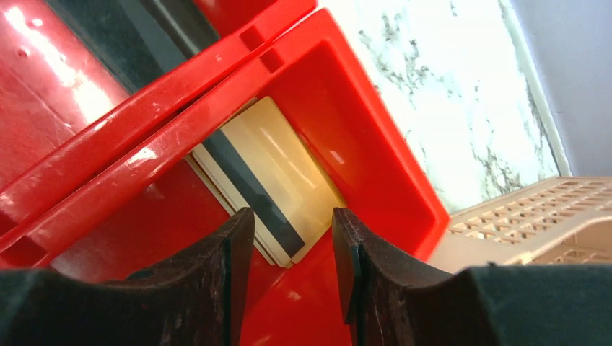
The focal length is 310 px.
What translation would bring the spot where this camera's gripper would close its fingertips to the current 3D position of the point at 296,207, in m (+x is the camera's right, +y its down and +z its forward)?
(0.000, 0.001, 0.041)

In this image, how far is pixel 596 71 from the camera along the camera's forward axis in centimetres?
32.6

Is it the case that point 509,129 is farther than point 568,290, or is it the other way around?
point 509,129

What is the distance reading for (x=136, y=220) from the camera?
6.13 inches

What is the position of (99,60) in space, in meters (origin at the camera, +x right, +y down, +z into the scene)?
(-0.100, -0.055, 0.147)

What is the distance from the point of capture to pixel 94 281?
0.483 ft

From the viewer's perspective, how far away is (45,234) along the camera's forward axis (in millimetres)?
79

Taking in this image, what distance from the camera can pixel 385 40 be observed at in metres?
0.241

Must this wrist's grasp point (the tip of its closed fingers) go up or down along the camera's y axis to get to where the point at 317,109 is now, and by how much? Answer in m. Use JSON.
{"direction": "up", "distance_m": 0.051}

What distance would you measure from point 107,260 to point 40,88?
8.4 cm

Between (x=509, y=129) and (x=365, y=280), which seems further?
(x=509, y=129)

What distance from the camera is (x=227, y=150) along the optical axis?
0.171 metres

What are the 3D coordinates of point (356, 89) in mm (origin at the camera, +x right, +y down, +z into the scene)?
(20, -35, 128)

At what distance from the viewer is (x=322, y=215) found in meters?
0.199

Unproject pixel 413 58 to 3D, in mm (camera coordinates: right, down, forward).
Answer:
(86, -96, 256)

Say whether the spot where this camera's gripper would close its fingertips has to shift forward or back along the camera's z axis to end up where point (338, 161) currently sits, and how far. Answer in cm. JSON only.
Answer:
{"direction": "forward", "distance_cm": 3.0}

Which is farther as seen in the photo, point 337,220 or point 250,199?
point 250,199

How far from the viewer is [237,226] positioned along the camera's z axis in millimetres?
115

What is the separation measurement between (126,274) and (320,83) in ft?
0.434

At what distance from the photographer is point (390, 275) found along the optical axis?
6.9 centimetres

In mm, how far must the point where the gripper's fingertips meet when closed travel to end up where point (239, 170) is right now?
45

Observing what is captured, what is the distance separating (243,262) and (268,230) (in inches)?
2.40

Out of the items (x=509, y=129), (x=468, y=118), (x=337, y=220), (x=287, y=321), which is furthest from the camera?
(x=509, y=129)

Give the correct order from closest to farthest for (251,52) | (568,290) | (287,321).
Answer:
1. (568,290)
2. (251,52)
3. (287,321)

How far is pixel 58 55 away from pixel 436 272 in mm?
177

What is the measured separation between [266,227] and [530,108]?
338mm

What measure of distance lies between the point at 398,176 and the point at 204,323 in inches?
4.16
